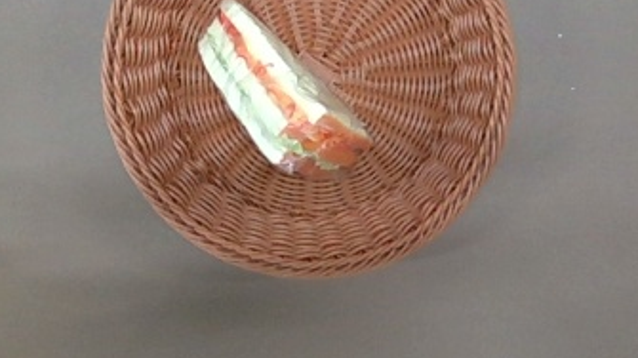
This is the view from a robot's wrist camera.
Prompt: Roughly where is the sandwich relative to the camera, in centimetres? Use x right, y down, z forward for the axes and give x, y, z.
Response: (-2.2, -4.9, 47.0)

